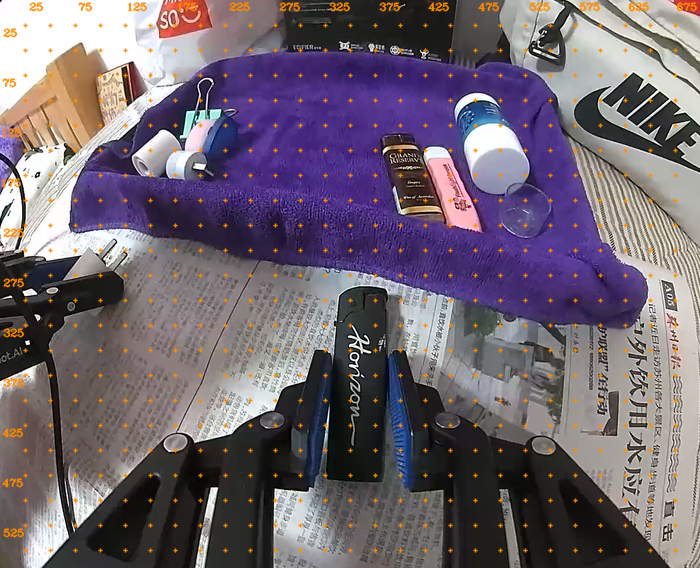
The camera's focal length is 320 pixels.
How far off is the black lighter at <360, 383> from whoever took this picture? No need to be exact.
Looks like 4 inches.
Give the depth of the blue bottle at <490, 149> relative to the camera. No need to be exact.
It's roughly 6 inches from the lens.
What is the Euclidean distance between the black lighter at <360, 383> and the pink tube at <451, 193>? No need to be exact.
About 4 inches, straight-line.
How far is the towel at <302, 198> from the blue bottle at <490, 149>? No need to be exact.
Somewhere around 4 inches.
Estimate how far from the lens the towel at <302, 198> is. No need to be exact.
About 5 inches from the camera.
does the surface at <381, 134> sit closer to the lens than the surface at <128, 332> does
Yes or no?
no
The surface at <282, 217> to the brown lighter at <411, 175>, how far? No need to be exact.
They're about 3 inches apart.
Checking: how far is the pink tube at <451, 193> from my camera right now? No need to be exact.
That's 6 inches.
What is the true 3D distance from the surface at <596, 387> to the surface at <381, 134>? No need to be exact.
Roughly 8 inches in a straight line.
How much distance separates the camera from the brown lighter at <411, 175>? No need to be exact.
It's roughly 7 inches from the lens.
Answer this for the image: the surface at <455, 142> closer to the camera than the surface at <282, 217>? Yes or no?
no
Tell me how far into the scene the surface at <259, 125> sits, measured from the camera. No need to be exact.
I'd say 9 inches.
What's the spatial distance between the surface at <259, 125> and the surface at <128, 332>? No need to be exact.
Just about 7 inches.
